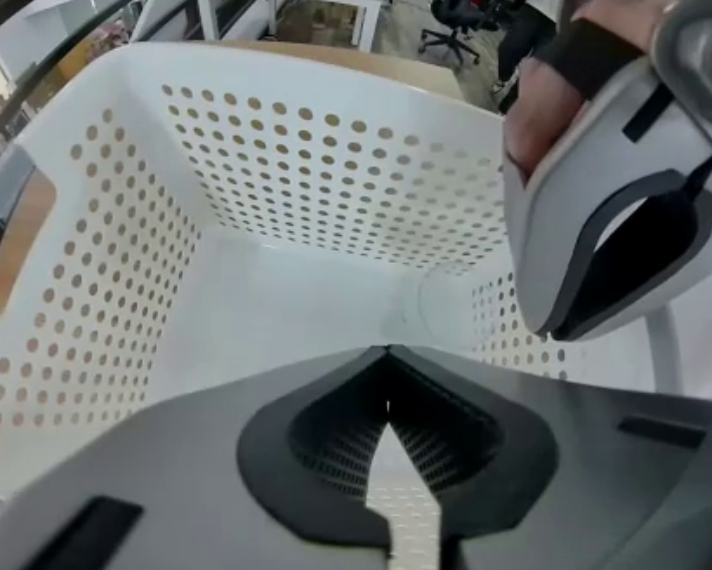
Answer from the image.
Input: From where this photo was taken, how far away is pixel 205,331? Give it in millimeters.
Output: Close to 255 mm.
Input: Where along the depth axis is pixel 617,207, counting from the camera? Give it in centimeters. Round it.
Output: 5 cm.
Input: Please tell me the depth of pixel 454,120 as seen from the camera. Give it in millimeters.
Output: It's roughly 111 mm from the lens.
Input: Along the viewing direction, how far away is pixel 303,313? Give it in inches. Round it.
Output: It's roughly 11 in from the lens.
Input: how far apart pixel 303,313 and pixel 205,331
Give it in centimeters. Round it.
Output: About 10 cm apart.
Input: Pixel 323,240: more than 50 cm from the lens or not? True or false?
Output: false
